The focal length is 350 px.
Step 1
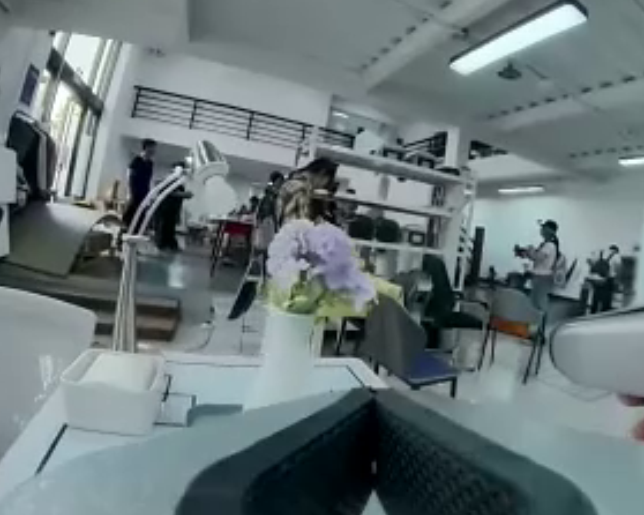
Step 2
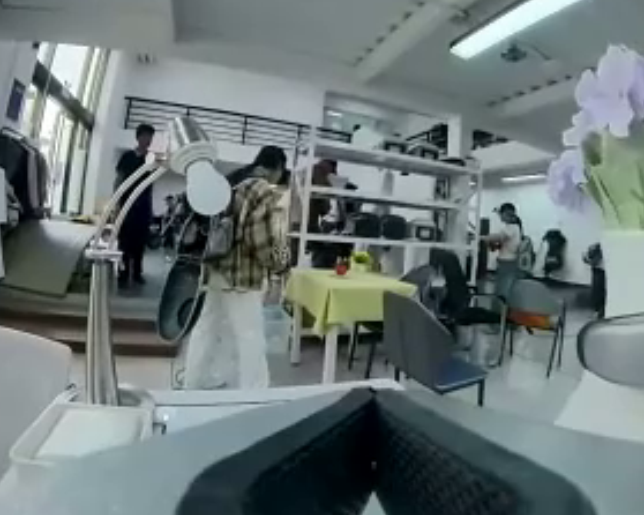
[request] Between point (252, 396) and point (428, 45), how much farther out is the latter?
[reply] about 208 centimeters
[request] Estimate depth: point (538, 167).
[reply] about 397 centimeters
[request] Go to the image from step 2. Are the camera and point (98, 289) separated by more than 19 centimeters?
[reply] yes
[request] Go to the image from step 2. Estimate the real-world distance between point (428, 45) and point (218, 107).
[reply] about 368 centimeters
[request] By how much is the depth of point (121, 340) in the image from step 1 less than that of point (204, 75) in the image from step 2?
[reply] 448 centimeters
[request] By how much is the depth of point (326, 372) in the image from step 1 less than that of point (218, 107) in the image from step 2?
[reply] 447 centimeters
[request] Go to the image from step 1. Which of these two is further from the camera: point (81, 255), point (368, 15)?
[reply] point (81, 255)
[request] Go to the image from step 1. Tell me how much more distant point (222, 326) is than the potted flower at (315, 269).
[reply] about 272 centimeters
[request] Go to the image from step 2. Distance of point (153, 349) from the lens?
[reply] about 258 centimeters
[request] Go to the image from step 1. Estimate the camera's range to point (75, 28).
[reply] about 256 centimeters
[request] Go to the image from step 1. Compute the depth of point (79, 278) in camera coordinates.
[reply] about 296 centimeters
